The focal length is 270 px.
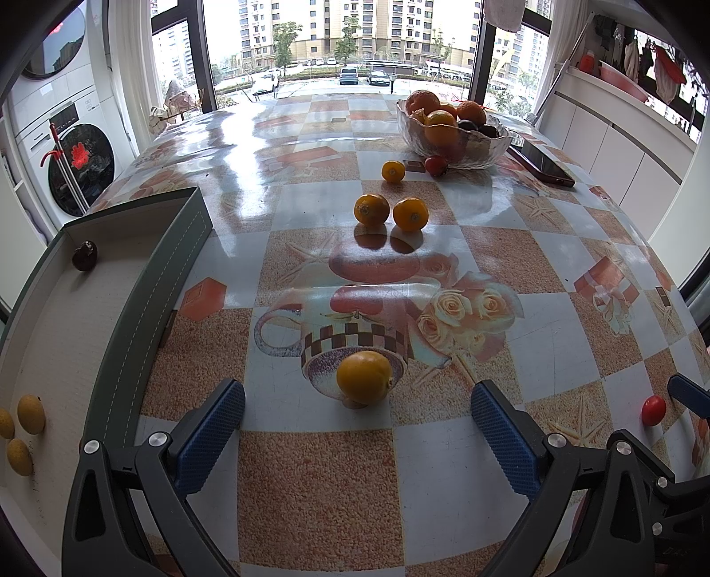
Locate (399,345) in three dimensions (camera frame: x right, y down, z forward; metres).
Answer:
(0.020, 0.020, 0.127)

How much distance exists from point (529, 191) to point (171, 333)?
0.325 metres

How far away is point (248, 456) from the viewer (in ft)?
0.311

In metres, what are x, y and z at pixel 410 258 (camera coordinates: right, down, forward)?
(0.031, -0.027, 0.161)

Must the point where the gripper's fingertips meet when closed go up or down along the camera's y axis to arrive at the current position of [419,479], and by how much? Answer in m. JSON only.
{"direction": "down", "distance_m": 0.035}

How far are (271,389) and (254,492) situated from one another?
0.047 metres

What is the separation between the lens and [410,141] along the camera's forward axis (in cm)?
23.4

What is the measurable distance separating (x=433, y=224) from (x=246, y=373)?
15.0 centimetres

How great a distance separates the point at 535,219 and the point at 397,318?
0.550 ft

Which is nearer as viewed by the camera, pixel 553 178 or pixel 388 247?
pixel 388 247

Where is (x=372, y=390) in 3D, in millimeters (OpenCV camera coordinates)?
(6, 33, 100)

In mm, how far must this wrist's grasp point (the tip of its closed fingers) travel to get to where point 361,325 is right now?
24

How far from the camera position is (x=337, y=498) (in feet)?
0.285

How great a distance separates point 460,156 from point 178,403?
281 millimetres

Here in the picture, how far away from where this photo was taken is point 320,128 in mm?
299

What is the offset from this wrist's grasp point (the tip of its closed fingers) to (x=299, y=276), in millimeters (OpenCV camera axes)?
(-32, -50, 21)

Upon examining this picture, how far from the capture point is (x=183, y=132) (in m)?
0.357

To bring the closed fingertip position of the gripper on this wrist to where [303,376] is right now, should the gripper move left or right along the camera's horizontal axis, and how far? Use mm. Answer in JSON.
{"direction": "left", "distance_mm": 24}

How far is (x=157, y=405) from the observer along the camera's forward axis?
103mm

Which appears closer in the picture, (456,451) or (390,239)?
(456,451)

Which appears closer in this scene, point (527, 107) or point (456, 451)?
point (456, 451)

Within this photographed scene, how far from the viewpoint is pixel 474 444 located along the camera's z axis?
9.8 cm

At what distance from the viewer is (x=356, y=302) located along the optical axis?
141mm

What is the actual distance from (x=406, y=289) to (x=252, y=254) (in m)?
0.097

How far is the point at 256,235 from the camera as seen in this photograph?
0.565ft

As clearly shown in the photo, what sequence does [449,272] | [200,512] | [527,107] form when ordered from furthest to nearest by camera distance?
[527,107]
[449,272]
[200,512]

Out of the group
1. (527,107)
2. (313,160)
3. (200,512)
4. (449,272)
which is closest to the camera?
(200,512)
